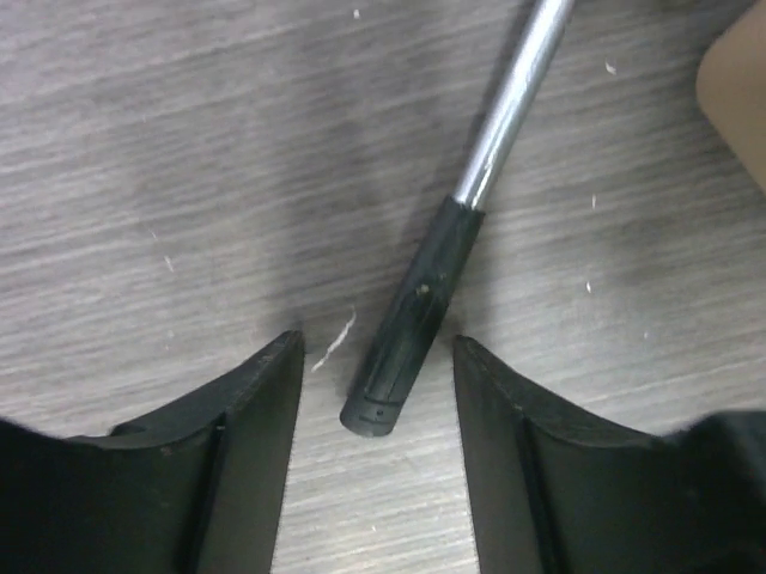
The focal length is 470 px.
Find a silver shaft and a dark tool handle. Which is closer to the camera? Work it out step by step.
Silver shaft: at (543, 32), depth ≈ 11.2 cm
Dark tool handle: at (405, 335), depth ≈ 13.8 cm
Comparison: 11.2 < 13.8
Answer: silver shaft
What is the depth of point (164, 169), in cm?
12.9
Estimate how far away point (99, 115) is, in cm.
12.4
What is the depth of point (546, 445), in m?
0.067
